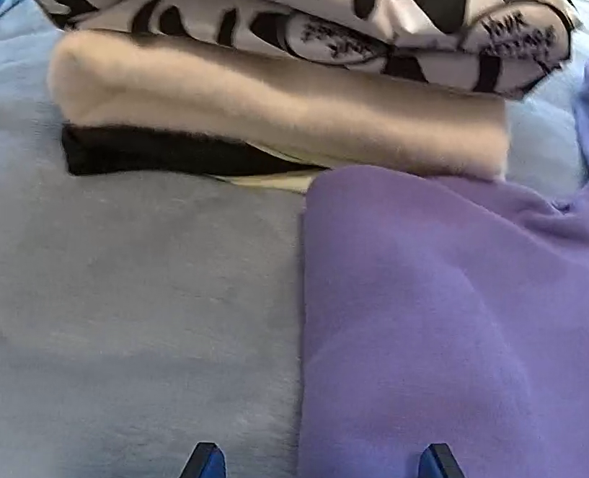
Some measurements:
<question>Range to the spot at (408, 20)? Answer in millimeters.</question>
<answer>Approximately 177 mm</answer>
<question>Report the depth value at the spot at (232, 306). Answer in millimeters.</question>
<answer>Approximately 187 mm</answer>
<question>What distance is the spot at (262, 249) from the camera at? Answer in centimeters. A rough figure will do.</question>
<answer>Approximately 21 cm</answer>
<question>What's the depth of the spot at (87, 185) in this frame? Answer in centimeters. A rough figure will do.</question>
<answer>Approximately 25 cm</answer>
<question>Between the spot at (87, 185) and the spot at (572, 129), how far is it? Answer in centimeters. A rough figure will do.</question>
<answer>Approximately 38 cm</answer>
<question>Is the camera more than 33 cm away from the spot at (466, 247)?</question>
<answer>No</answer>
